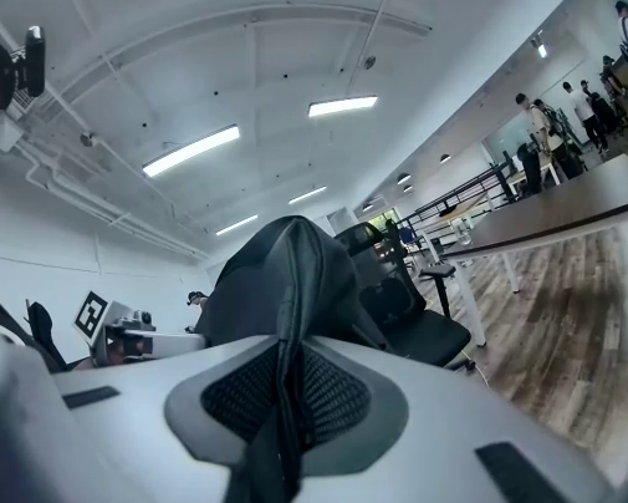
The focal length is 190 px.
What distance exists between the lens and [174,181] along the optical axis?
2.926m

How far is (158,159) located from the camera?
4.954 ft

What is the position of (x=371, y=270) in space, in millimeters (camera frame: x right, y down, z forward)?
(378, 128, 1223)

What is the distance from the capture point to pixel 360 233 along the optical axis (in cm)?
124.9

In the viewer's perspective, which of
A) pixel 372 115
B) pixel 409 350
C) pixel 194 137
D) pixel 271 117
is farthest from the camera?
pixel 372 115

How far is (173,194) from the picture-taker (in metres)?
3.258

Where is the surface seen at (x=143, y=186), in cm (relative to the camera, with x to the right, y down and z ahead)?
(-296.3, -113.8, 243.5)

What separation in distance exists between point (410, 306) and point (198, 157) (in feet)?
12.234

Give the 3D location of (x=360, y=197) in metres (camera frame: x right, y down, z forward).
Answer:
(1.502, -1.739, 5.897)

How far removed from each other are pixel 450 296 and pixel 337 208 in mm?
4478

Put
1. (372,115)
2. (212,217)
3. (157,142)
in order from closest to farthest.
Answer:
(157,142) → (372,115) → (212,217)

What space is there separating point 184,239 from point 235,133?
11.412ft

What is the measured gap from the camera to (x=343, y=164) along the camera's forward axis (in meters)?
5.543

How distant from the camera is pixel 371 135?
413.7 cm

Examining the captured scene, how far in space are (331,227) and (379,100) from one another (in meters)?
3.679

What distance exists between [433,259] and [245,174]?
14.756 ft

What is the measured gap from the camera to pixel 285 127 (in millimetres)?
3229

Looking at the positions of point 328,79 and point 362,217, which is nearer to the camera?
point 328,79

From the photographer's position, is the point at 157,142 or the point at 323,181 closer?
the point at 157,142

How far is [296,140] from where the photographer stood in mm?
3767

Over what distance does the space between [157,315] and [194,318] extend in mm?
1236

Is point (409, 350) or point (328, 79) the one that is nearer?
point (409, 350)

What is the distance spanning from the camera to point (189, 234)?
14.714ft
